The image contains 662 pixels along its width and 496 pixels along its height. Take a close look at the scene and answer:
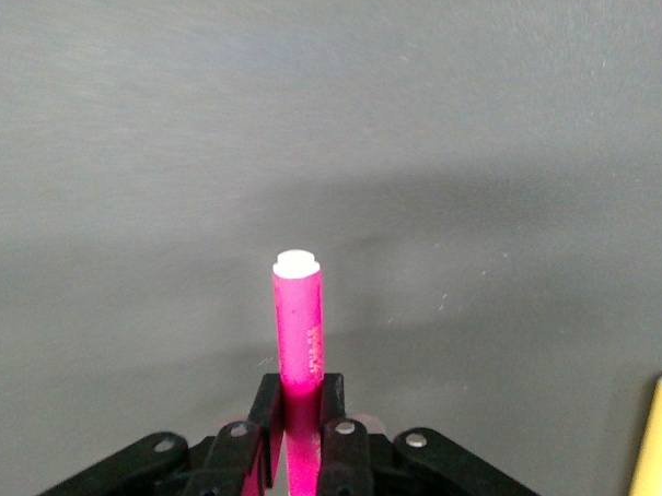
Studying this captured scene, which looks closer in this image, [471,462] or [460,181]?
[471,462]

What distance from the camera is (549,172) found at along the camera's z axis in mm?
188

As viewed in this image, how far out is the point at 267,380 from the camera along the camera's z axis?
153 mm

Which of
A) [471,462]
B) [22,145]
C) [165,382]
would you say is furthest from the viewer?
[165,382]

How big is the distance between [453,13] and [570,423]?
0.212m

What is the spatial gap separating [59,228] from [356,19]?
15.4 cm

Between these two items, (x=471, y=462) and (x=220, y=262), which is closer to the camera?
(x=471, y=462)

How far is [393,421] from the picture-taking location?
0.219m

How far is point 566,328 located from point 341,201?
0.425ft

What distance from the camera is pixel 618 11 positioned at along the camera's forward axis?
173mm

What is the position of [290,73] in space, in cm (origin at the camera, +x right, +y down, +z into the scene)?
(-1.6, -7.1, 17.3)

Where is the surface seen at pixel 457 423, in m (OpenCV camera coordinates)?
(0.067, 0.093, 0.221)

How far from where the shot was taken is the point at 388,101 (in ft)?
0.582

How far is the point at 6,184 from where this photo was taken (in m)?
0.178

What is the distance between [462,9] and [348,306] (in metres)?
0.134

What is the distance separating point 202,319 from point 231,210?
0.179 feet

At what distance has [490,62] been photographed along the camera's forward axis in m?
0.175

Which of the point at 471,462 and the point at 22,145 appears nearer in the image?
the point at 471,462

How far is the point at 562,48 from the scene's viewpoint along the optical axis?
0.575 ft

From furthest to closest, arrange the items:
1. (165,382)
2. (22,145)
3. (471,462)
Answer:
(165,382) > (22,145) > (471,462)

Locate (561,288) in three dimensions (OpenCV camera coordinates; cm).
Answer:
(11.2, 2.0, 20.4)

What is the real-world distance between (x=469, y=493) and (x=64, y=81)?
198 mm

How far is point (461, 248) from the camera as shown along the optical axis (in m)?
0.196
